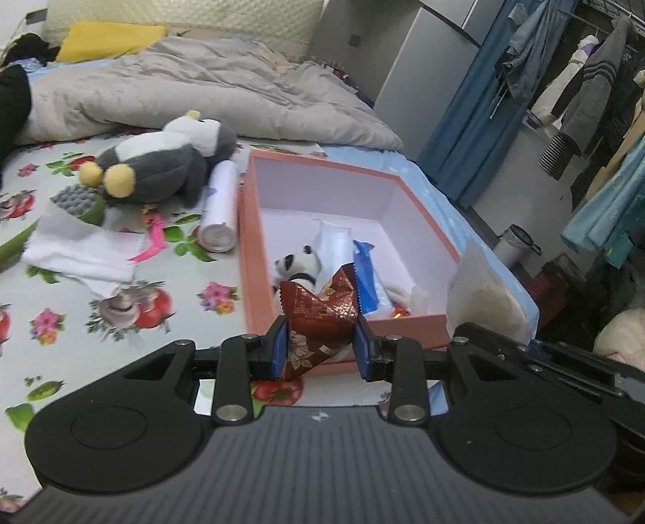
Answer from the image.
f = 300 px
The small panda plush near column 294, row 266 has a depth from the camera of 0.408 m.
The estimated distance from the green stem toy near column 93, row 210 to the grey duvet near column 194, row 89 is 0.447 m.
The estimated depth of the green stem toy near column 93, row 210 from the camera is 0.372 m.
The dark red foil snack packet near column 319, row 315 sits 0.139 m from the camera.
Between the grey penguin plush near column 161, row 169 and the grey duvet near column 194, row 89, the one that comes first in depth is the grey penguin plush.
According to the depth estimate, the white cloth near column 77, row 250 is 0.335 m from the camera.
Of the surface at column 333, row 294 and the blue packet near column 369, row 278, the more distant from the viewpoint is the blue packet near column 369, row 278.
